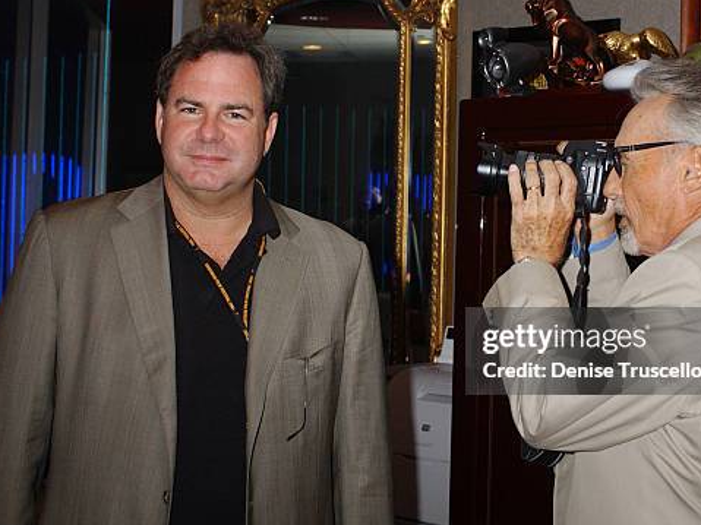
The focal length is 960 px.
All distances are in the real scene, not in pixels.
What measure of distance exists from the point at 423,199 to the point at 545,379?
194cm

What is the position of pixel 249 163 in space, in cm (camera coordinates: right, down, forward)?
(-17, -17, 160)

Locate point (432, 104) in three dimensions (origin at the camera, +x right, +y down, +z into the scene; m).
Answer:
(0.27, -0.53, 3.21)

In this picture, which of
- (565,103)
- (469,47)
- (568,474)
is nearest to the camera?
(568,474)

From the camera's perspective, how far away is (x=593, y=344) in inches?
53.6

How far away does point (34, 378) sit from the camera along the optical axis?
148cm

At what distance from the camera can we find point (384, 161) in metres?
3.30

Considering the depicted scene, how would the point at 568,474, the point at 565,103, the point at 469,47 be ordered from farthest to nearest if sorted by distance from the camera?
the point at 469,47, the point at 565,103, the point at 568,474

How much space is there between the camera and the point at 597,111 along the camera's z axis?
7.96 ft

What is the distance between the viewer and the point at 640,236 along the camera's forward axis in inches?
56.3

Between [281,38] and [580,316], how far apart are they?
2.34 metres

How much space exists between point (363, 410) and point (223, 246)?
371 millimetres

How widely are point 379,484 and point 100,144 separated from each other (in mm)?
2533

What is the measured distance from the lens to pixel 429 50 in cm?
323

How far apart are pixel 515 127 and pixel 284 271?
3.76 ft

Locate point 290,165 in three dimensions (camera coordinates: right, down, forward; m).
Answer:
(-0.22, -0.35, 3.52)

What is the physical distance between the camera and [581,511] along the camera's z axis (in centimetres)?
140

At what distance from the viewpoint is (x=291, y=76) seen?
138 inches

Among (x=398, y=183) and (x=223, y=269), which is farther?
(x=398, y=183)

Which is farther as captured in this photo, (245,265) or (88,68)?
(88,68)

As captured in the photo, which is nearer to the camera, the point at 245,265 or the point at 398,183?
the point at 245,265

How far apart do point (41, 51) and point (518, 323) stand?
8.99 feet

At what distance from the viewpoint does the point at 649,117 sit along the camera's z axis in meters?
1.39
